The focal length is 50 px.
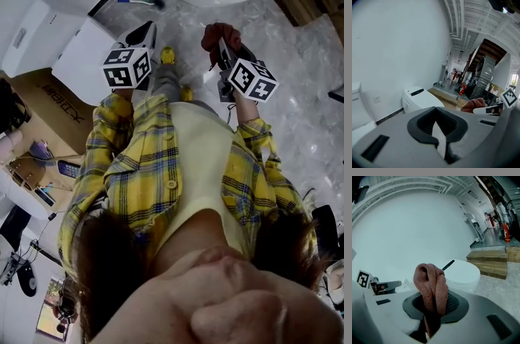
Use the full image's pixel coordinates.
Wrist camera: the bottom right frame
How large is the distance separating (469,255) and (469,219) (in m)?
1.131

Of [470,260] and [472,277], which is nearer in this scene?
[472,277]

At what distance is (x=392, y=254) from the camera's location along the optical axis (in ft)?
2.120

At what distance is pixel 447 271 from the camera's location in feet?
2.210

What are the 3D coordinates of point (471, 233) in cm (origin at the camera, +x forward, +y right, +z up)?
(134.9, 117.3, 88.8)

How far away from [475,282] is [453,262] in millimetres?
441

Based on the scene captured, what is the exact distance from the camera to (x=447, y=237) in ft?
3.326

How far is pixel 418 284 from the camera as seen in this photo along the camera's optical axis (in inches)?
2.79

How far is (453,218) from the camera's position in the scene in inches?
41.91

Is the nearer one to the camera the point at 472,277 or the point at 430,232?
the point at 472,277

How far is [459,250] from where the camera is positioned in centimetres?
114.5

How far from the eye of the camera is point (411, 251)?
76.5 cm

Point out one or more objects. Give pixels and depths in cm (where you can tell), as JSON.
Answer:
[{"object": "white toilet", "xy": [462, 274], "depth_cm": 50.2}, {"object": "reddish-brown cloth", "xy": [430, 287]}]

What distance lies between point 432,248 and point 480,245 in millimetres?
1372

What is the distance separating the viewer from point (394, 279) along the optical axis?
662mm

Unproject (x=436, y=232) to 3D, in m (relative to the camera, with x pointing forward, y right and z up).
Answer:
(0.912, 0.008, 0.544)

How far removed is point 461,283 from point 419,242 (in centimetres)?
84.6

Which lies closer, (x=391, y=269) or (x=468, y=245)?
(x=391, y=269)
